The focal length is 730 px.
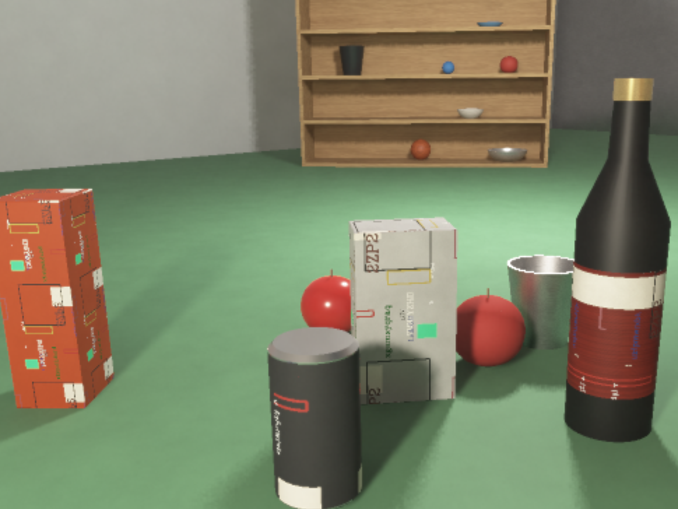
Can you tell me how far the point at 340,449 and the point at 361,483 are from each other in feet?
0.157

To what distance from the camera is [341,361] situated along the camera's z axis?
50.3 centimetres

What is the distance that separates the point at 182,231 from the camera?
5.039 feet

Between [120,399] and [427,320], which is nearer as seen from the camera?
[427,320]

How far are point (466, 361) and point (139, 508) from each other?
0.390 metres

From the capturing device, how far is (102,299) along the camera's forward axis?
2.491 feet

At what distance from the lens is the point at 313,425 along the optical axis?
50.7 cm

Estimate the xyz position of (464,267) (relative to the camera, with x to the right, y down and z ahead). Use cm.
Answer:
(20.7, 2.2, 119.2)

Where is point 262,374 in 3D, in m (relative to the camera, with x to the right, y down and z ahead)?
(-0.082, 0.128, 0.783)

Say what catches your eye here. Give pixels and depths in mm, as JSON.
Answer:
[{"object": "box", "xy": [51, 295], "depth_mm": 690}, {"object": "can", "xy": [316, 418], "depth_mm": 506}]

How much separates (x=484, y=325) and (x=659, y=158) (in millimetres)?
2201

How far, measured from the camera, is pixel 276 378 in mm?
512

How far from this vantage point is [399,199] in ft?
6.151

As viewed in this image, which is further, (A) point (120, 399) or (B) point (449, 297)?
(A) point (120, 399)

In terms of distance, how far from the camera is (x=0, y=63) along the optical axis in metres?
2.549

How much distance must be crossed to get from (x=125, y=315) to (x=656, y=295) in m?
0.685

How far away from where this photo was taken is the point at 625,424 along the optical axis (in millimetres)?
606
